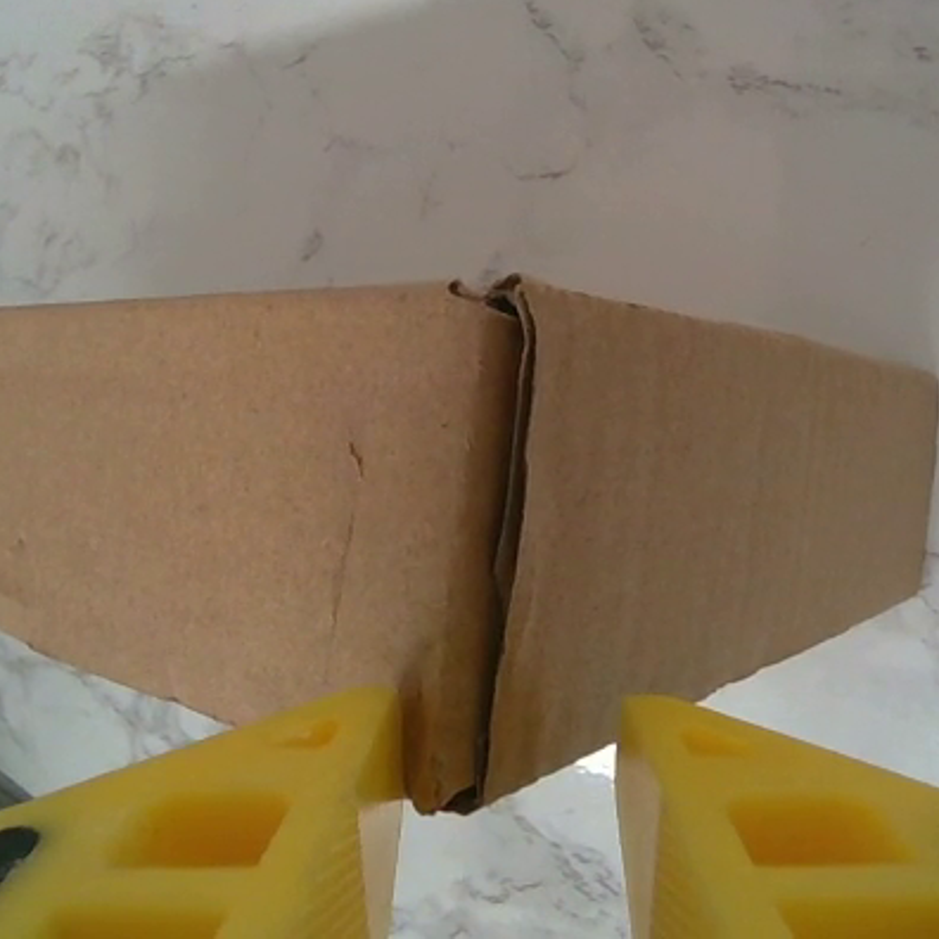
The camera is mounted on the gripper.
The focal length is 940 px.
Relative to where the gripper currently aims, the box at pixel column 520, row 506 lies zero centimetres to the right and two centimetres up.
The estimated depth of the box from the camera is nine centimetres.
